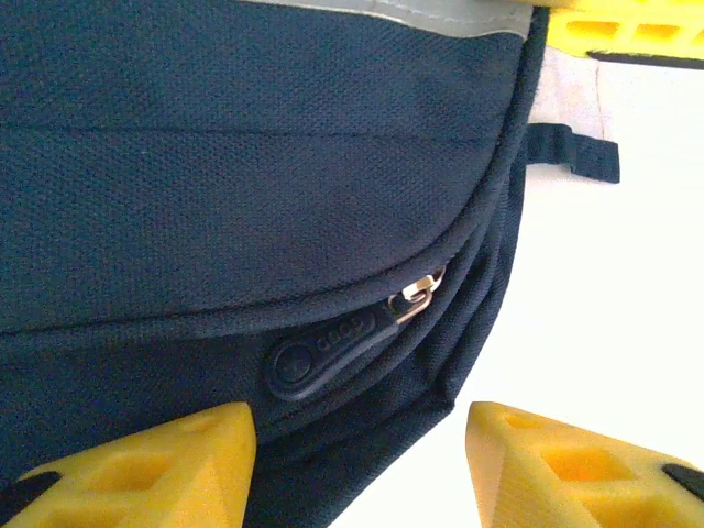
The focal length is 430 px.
Q: how far is the point at (684, 340) from the point at (323, 100) in real life
No need to be exact. Tell me briefly.
A: About 12 in.
Q: In this image, is the point at (306, 84) over 1.5 in away from the camera? True or false?
A: True
Q: Depth-wise, the point at (287, 193) or the point at (362, 468): which comes first? Tell me briefly.
A: The point at (287, 193), I think.
Q: distance camera the point at (684, 340)
No need to be exact. Tell me briefly.
A: Somewhere near 11 in.
